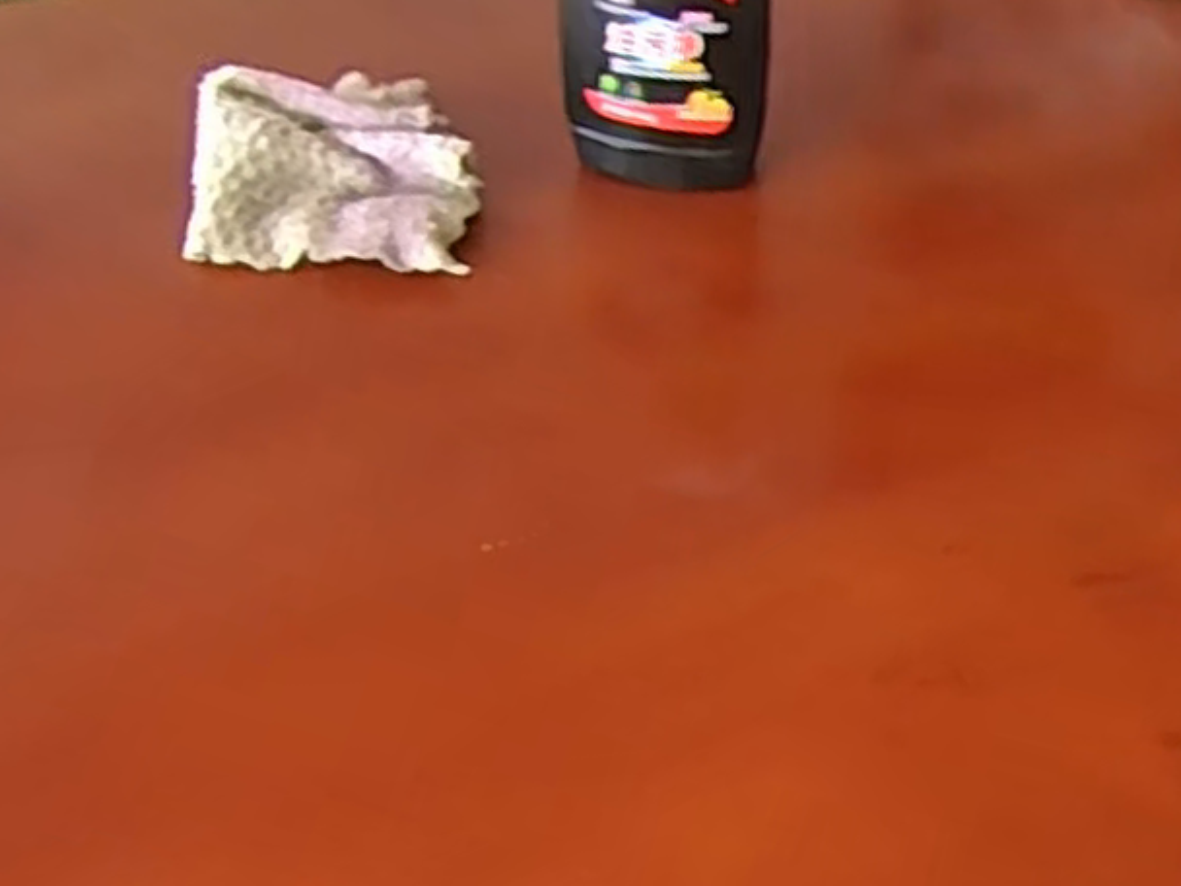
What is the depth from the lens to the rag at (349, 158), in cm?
56.2
